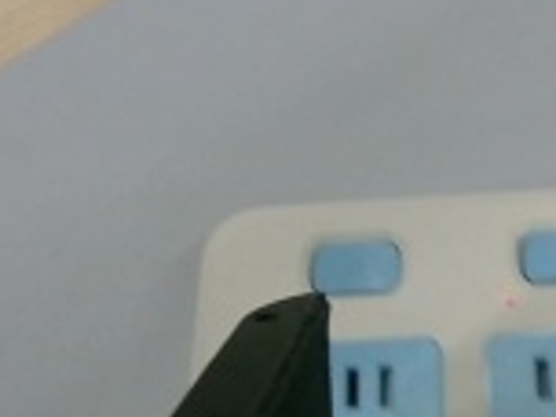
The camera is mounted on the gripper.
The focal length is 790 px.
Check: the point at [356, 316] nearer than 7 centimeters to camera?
No.

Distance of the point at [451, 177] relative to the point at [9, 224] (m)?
0.116 meters.

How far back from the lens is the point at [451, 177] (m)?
0.200 meters.

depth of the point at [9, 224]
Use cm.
22.7 centimeters.

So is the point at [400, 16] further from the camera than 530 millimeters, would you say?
No.

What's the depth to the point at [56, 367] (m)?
0.202 meters.

